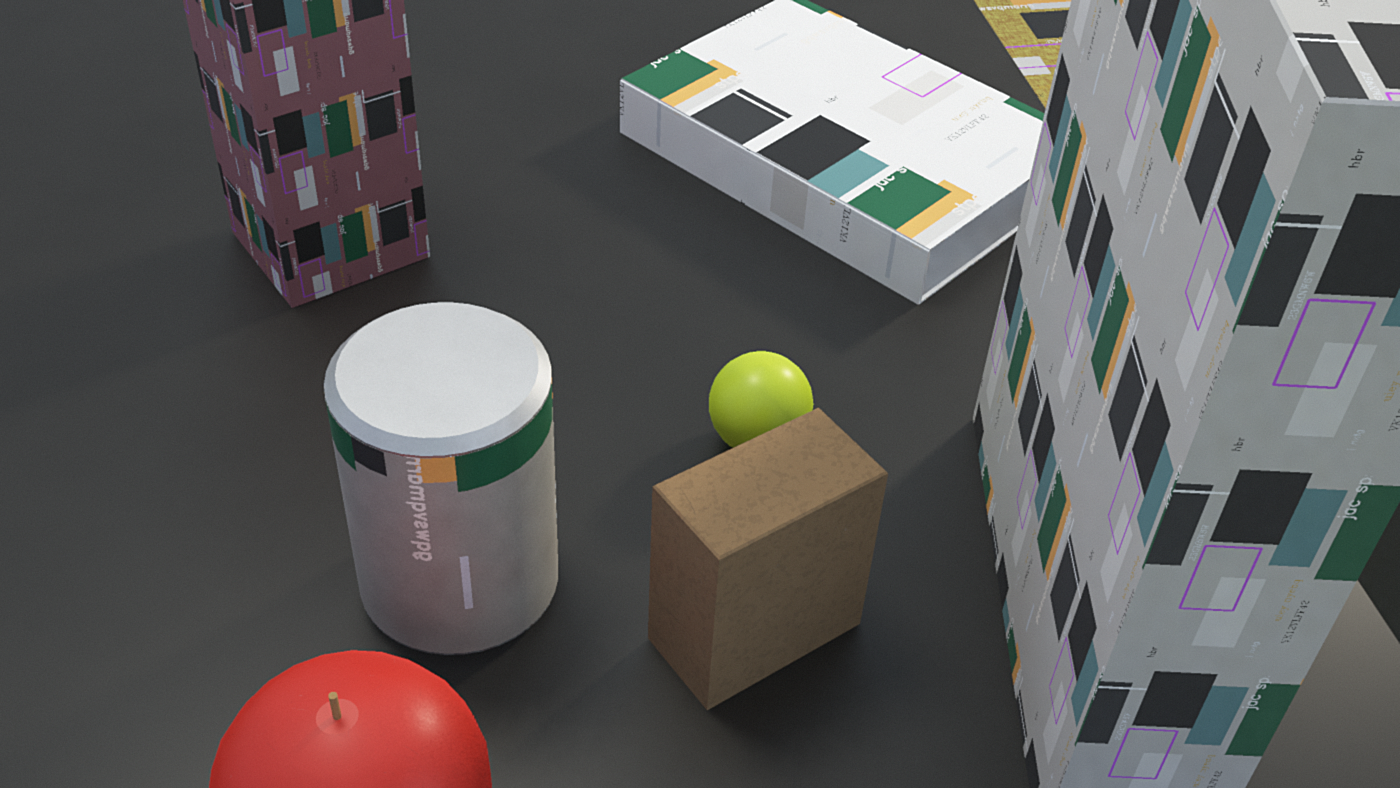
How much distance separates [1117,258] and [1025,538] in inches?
5.25

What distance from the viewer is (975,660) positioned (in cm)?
54.5

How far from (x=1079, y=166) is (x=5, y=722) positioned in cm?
40.7

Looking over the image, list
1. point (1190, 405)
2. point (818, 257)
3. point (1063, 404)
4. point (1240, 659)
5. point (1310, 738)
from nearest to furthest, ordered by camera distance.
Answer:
point (1190, 405)
point (1240, 659)
point (1063, 404)
point (1310, 738)
point (818, 257)

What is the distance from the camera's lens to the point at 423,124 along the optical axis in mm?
786

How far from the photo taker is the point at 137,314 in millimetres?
665

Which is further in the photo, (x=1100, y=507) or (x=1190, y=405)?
(x=1100, y=507)

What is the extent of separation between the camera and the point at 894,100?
0.763m

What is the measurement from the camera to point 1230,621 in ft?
1.338

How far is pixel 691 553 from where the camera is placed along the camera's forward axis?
1.585 ft

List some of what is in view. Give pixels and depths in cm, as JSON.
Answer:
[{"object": "ball", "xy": [757, 396], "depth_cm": 58.8}, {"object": "can", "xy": [447, 474], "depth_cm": 46.8}]

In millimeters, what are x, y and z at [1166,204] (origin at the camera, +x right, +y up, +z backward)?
(123, 50, -390)

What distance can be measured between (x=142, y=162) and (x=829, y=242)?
1.145ft

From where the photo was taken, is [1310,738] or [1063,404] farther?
[1310,738]

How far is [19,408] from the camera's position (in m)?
0.618

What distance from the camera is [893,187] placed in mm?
706

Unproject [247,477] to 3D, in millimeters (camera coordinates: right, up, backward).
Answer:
(-182, -34, -595)

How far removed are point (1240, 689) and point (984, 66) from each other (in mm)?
506
